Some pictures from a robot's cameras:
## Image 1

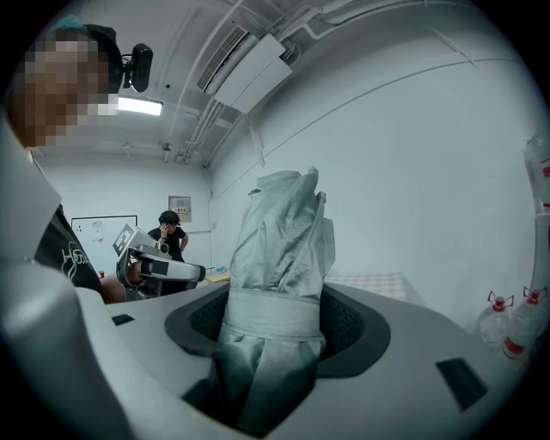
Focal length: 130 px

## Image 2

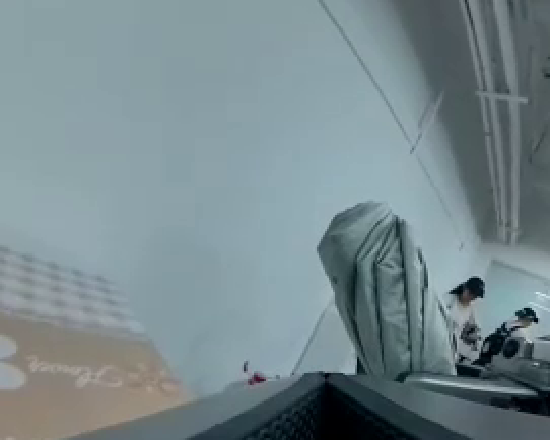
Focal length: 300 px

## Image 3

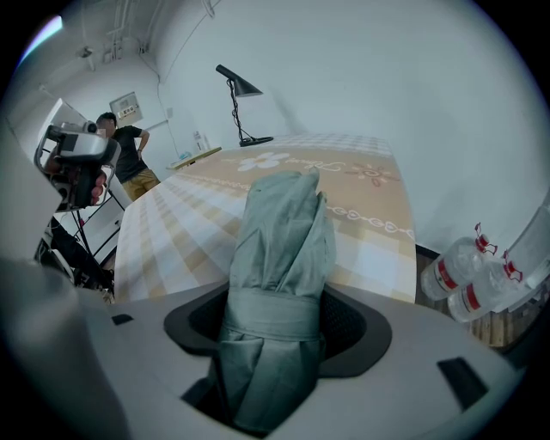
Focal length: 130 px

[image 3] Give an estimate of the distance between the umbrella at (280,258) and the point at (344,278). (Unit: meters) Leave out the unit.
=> 0.08
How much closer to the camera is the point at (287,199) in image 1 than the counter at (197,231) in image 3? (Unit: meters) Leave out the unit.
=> 0.10
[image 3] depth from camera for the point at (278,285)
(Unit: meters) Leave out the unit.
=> 0.06
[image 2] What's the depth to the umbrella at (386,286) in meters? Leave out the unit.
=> 0.19
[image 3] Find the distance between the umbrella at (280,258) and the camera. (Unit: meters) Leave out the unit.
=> 0.07
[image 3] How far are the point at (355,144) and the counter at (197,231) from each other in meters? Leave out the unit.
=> 0.58
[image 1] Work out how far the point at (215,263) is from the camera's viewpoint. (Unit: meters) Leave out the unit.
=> 2.72
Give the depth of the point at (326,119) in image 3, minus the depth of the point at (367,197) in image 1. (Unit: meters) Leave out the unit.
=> -0.20
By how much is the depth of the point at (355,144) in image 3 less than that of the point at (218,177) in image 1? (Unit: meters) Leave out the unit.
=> 2.29
